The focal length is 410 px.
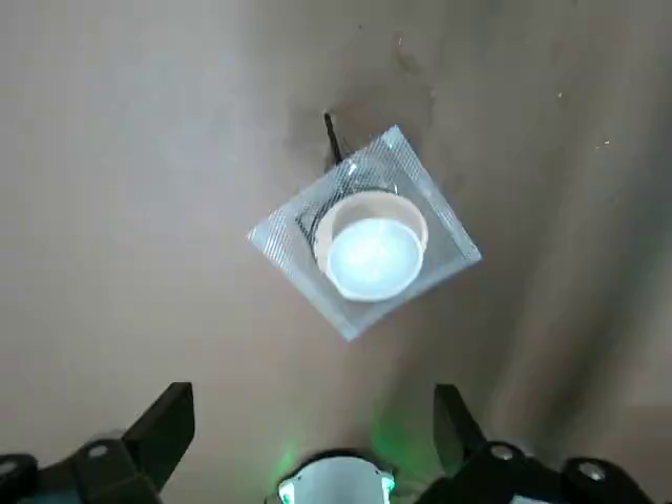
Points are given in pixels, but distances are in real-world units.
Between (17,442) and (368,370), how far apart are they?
1.555 ft

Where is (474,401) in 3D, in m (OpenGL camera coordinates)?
(0.200, -0.211, -0.594)

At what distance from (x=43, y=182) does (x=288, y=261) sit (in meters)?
0.255

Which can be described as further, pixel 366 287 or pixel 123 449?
pixel 366 287

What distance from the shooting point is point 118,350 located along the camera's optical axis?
47.5cm

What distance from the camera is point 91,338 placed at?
1.518 ft

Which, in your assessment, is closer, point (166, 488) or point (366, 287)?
point (366, 287)

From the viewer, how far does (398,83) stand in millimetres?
357

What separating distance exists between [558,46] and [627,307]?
0.357 meters

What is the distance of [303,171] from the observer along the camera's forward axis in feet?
1.276

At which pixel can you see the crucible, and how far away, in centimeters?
[370, 253], 26.7 centimeters

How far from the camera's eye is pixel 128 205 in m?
0.387

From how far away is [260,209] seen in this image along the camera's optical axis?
1.326 feet

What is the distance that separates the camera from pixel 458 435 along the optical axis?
0.106 m

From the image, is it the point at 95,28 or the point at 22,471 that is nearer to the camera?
the point at 22,471

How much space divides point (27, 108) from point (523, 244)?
0.496 m

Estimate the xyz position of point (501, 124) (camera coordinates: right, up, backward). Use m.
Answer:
(0.155, 0.127, -0.385)

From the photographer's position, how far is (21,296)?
425mm
